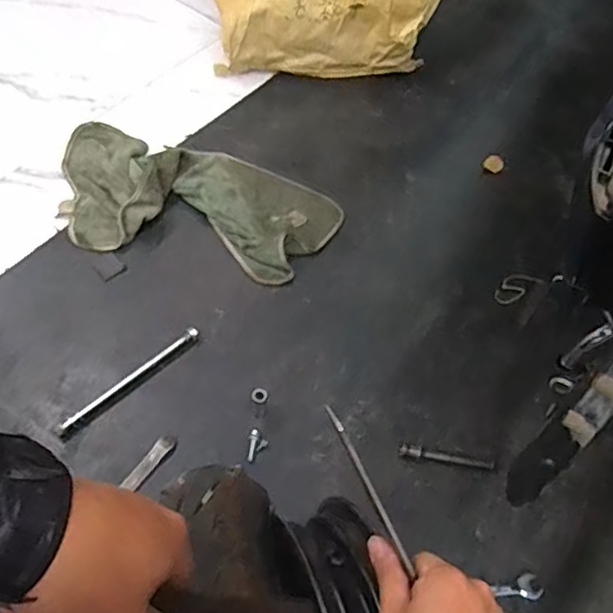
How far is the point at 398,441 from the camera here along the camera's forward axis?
33.69 inches

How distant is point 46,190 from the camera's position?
1043 mm

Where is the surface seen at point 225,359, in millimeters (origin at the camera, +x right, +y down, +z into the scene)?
(-118, 78, 899)

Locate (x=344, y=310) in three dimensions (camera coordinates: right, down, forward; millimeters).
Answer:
(59, 6, 969)

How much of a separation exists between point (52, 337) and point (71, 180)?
30.4 centimetres

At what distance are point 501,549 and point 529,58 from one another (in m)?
1.001

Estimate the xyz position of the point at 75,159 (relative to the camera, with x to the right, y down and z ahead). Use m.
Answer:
(-0.406, -0.259, 1.080)

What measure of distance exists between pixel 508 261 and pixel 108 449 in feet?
2.276

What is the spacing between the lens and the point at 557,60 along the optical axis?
50.88 inches

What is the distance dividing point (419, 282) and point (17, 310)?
2.046ft

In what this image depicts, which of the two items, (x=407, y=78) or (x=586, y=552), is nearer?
(x=586, y=552)

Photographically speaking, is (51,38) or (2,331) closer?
(2,331)

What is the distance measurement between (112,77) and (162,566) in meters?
1.109

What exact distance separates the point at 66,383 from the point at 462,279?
62.8 cm

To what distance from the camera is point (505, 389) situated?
90.7 cm

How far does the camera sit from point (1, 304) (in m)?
0.924

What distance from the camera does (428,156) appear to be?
115.1 centimetres

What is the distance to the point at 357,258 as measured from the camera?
1021 mm

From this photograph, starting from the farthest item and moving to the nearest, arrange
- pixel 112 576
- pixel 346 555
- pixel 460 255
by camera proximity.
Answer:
pixel 460 255, pixel 346 555, pixel 112 576

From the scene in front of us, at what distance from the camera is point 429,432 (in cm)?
86.4

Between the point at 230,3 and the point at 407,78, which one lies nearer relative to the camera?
the point at 230,3

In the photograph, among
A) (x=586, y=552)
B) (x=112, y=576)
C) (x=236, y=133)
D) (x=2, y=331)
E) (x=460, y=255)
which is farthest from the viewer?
(x=236, y=133)

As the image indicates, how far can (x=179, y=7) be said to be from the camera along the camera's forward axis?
4.372 ft
